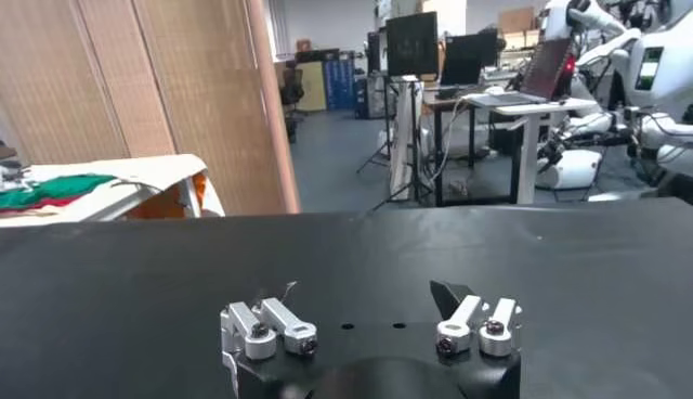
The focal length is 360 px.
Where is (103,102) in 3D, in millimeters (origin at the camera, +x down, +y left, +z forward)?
(-592, 1404, 2019)

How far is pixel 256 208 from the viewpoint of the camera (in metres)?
2.082

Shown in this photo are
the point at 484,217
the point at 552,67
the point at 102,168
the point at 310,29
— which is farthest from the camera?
the point at 310,29

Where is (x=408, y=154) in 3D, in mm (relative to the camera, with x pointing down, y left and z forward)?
(-358, -415, 2482)

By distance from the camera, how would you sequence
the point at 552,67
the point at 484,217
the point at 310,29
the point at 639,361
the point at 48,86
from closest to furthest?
1. the point at 639,361
2. the point at 484,217
3. the point at 552,67
4. the point at 48,86
5. the point at 310,29

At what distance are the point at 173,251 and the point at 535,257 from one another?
53.2cm

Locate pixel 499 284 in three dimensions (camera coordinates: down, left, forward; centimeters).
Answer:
(8.9, -17.2, 40.6)

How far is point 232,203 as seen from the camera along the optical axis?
2.004 meters

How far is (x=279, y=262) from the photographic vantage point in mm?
500

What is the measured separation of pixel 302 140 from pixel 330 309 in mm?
4888

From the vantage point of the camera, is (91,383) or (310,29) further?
(310,29)

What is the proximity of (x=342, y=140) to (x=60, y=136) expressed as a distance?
3273 millimetres

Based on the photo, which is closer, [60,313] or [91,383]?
[91,383]

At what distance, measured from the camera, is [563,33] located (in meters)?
2.358

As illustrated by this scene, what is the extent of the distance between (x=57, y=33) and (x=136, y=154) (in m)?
0.700

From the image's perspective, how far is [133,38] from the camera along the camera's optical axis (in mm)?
1669

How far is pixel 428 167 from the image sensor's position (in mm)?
2412

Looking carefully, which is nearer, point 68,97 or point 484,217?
point 484,217

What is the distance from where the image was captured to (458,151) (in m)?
3.610

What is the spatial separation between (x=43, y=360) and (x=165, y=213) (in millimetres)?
970

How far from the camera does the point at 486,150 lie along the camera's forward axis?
3.620m

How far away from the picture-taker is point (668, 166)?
4.892 ft

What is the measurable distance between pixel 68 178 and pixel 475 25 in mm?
6571
